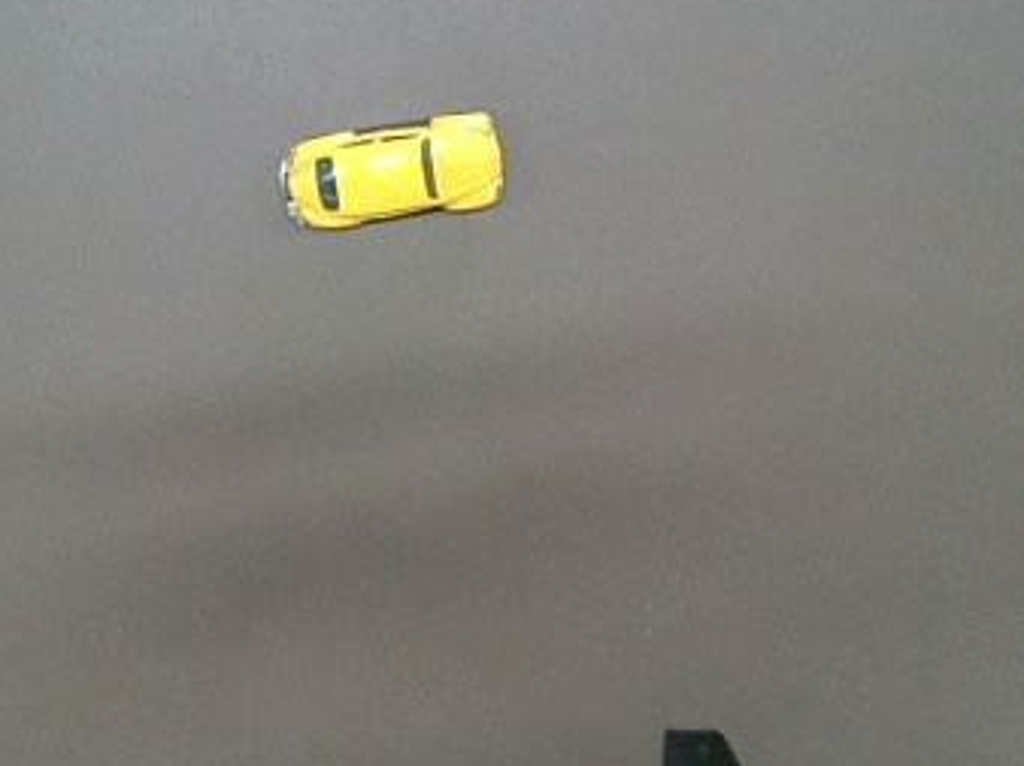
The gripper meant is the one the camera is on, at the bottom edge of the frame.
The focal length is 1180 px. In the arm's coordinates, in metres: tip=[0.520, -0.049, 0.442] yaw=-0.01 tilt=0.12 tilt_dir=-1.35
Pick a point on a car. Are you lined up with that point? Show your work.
Car: at (392, 171)
Going straight down, the gripper lands at: (349, 252)
Offset right in the image ~ 0.023 m
Offset up in the image ~ 0.043 m
Image right, in the arm's axes = (cos(yaw), sin(yaw)) = (cos(-0.01), sin(-0.01)) = (1.000, -0.010)
Image up, in the arm's axes = (-sin(yaw), cos(yaw)) = (0.010, 1.000)
Move = offset right * image right + offset up * image up = 0.023 * (1.000, -0.010) + 0.043 * (0.010, 1.000) = (0.023, 0.043) m
New position = tip + move = (0.520, -0.049) + (0.023, 0.043) = (0.543, -0.006) m
Length of the move = sqrt(0.023**2 + 0.043**2) = 0.049 m
Lined up (within 0.02 m)? 0.049 >= 0.02, so no
